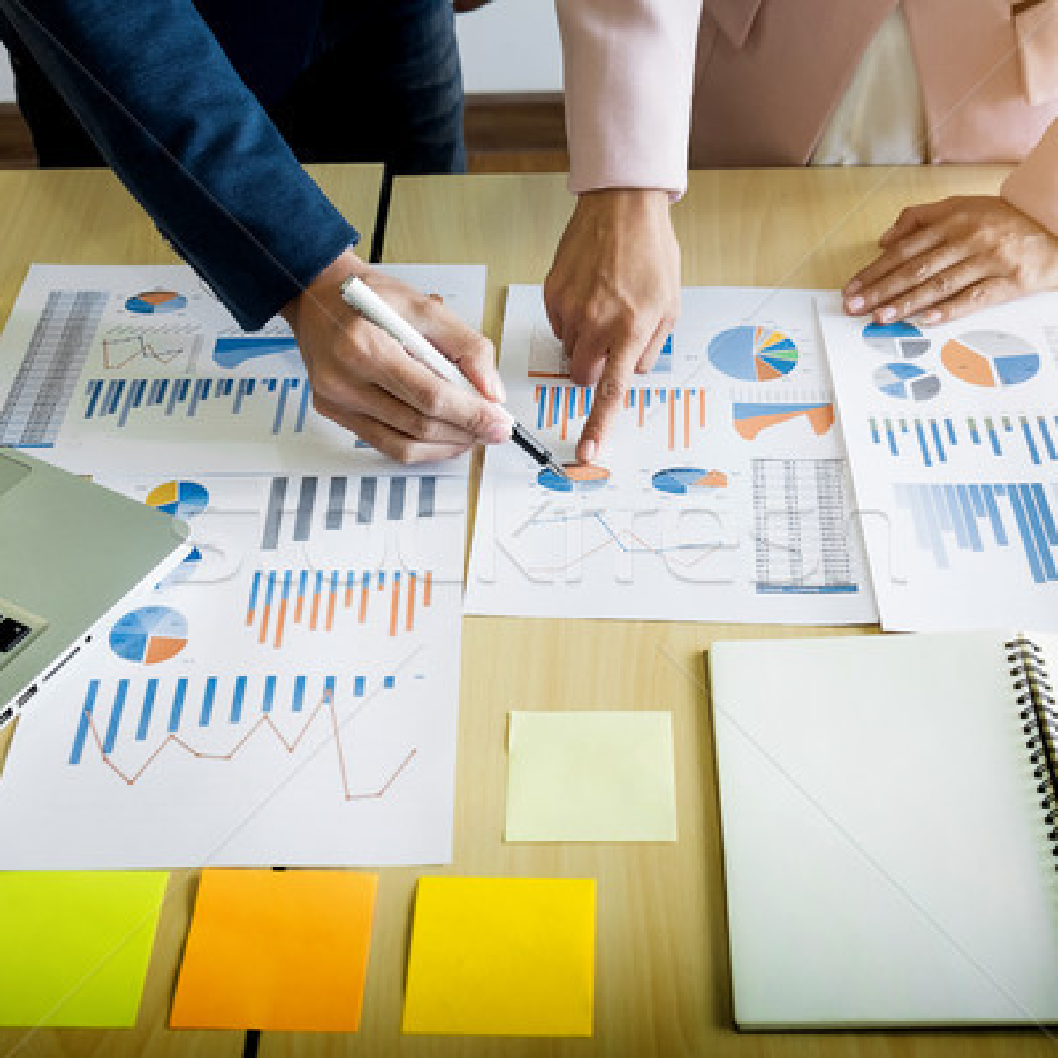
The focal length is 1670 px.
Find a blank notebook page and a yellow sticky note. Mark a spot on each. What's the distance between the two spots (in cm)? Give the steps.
Blank notebook page: at (884, 839), depth ≈ 64.9 cm
Yellow sticky note: at (59, 950), depth ≈ 64.4 cm
Difference across the image ≈ 32.2 cm
Depth difference = 64.9 - 64.4 = 0.5 cm
Total distance = √(difference across the image² + depth difference²) = √(32.2² + 0.5²) = 32.2 cm
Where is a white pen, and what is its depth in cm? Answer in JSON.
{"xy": [433, 359], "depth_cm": 78.7}
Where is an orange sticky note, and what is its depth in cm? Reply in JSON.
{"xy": [277, 950], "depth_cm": 64.3}
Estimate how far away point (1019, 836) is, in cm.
64.7
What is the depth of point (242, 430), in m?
0.826
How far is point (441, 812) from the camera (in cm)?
67.4
